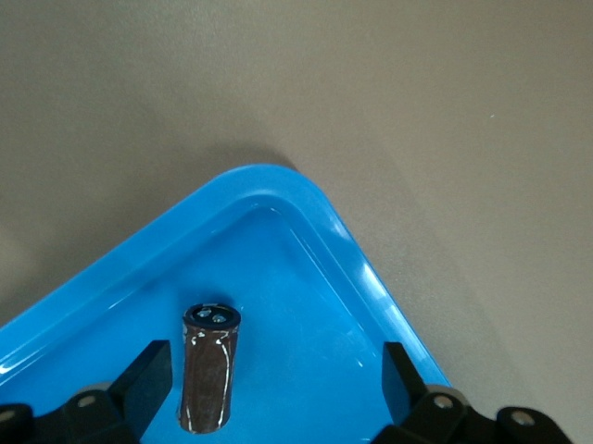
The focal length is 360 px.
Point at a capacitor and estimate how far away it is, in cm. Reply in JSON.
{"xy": [210, 324], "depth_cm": 17.8}
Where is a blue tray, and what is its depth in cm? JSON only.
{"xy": [256, 242], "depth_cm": 19.3}
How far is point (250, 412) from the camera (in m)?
0.215
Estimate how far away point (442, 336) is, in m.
0.218
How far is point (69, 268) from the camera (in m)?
0.191
